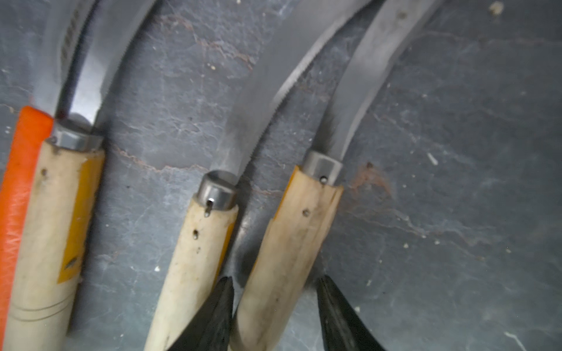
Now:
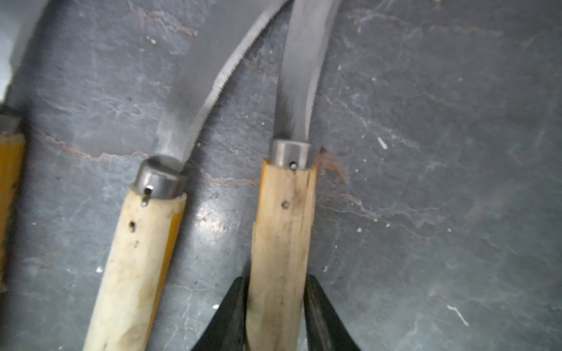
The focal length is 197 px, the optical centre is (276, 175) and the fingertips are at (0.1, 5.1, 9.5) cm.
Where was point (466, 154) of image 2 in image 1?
[530, 171]
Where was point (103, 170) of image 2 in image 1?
[165, 180]
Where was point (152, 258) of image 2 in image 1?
[210, 263]
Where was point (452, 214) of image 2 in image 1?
[512, 234]
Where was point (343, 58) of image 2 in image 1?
[393, 76]
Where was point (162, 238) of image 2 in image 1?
[218, 245]
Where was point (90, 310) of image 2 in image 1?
[151, 305]
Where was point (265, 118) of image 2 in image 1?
[312, 135]
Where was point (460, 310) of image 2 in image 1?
[520, 338]
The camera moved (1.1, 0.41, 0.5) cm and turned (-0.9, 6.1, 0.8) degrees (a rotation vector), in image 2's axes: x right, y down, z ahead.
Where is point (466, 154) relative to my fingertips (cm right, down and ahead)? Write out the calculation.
Same point in image 1: (530, 171)
Lens distortion: small
With the camera's turn undone = (530, 171) rotated by (0.9, -6.1, -0.8) degrees = (481, 166)
Shift in x = 481 - 466 = 15 px
Pixels from centre = 481 - 276 = 205 px
Depth = (focal length * move right - pixels from centre * move ahead) / shift = (197 * 1.1 - 205 * 0.5) / 15 = (216.7 - 102.5) / 15 = 114.2 / 15 = 7.6 cm
Right of the camera = (x - centre x) * depth / focal length = (466 - 276) * 7.6 / 197 = 7.3 cm
Down from the camera = (y - centre y) * depth / focal length = (154 - 175) * 7.6 / 197 = -0.8 cm
From the fingertips = (right, down, depth) - fingertips = (7.3, -0.8, 7.6) - (0.1, 5.1, 9.5) = (7.2, -5.9, -1.9) cm
Is that point where the fingertips would close? no
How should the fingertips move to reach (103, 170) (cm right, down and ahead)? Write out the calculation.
Same point in image 1: (165, 180)
Lens distortion: small
With the camera's turn undone = (165, 180) rotated by (0.9, -6.1, -0.8) degrees = (136, 179)
Shift in x = 136 - 103 = 33 px
Pixels from centre = 136 - 276 = -140 px
Depth = (focal length * move right - pixels from centre * move ahead) / shift = (197 * 1.1 - (-140) * 0.5) / 33 = (216.7 - (-70)) / 33 = 286.7 / 33 = 8.7 cm
Right of the camera = (x - centre x) * depth / focal length = (103 - 276) * 8.7 / 197 = -7.6 cm
Down from the camera = (y - centre y) * depth / focal length = (170 - 175) * 8.7 / 197 = -0.2 cm
From the fingertips = (right, down, depth) - fingertips = (-7.6, -0.2, 8.7) - (0.1, 5.1, 9.5) = (-7.7, -5.3, -0.8) cm
Is that point where the fingertips would close? no
